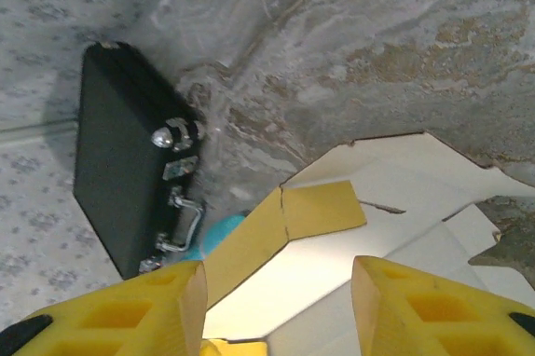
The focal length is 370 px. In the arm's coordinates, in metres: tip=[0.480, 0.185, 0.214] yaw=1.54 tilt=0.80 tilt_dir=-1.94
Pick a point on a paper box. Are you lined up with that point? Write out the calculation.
Paper box: at (392, 198)
Where the gripper would land if it went straight down: (443, 176)
Gap right in the image ≈ -0.020 m
Gap up in the image ≈ -0.013 m
Image right, in the arm's axes = (cos(yaw), sin(yaw)) = (cos(1.54), sin(1.54)) = (0.031, 1.000)
Image up, in the arm's axes = (-sin(yaw), cos(yaw)) = (-1.000, 0.031)
Move = gap right × image right + gap up × image up = -0.020 × (0.031, 1.000) + (-0.013) × (-1.000, 0.031) = (0.012, -0.020) m
Target = tip + move = (0.480, 0.185) + (0.012, -0.020) = (0.492, 0.165) m
Distance to move = √(0.012² + (-0.020)²) = 0.023 m
Lined up (within 0.02 m)? 0.023 ≥ 0.02, so no
